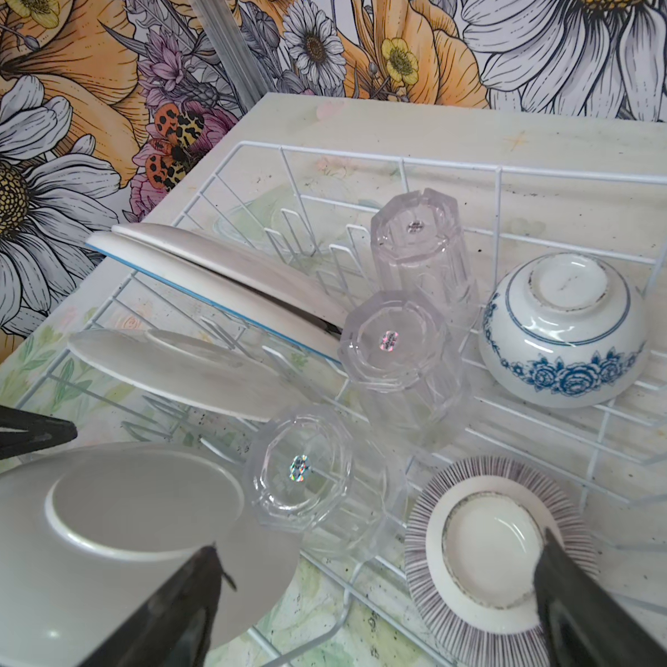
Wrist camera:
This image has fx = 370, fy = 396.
Answer right or left: which side of the gripper is the blue-and-white floral bowl at [563, 339] on in the image? Answer in JSON.
=> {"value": "right"}
In the camera's frame, what displacement brings the dish rack at [663, 462] to where the blue-and-white floral bowl at [563, 339] is? Give left/right, up/down and forward/back. In metres, please. Count right and down and forward as positive. Answer in JSON.
=> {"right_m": -0.075, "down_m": -0.076, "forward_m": -0.015}
